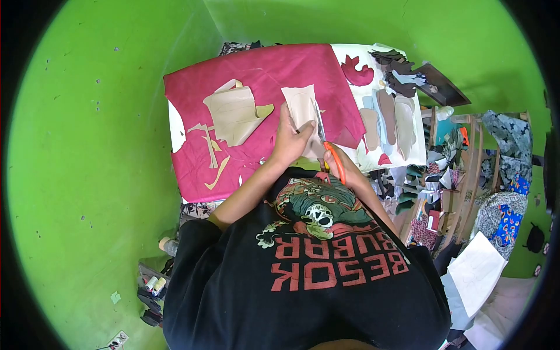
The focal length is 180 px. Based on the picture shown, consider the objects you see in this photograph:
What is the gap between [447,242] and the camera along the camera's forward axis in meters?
0.657

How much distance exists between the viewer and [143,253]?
844 mm

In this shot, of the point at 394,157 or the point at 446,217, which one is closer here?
the point at 394,157

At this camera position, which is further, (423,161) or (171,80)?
(423,161)

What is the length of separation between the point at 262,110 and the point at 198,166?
1.136 feet

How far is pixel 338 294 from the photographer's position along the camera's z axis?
5.90 inches

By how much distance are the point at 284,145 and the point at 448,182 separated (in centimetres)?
112.2

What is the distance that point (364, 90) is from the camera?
66.1cm

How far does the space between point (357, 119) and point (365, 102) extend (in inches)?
4.84

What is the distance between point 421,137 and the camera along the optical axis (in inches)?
27.00

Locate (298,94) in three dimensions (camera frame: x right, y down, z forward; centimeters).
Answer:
(3.1, -17.4, 37.2)

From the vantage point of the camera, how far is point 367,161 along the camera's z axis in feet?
2.318

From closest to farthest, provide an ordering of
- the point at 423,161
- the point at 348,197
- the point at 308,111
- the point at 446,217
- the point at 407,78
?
the point at 348,197 → the point at 308,111 → the point at 407,78 → the point at 423,161 → the point at 446,217

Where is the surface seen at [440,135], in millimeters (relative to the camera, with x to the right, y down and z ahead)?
(1016, -244, 814)

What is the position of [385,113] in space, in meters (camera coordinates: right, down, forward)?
(0.445, -0.263, 0.668)

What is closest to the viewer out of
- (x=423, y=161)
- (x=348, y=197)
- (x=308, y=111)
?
(x=348, y=197)

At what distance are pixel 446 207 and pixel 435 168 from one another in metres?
0.266

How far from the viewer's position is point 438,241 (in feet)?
3.071

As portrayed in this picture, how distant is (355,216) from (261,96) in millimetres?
574

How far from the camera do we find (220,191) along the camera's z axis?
703 millimetres

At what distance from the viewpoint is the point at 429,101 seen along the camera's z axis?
1.240 meters

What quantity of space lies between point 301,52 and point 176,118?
1.979 feet

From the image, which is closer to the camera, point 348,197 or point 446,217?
point 348,197
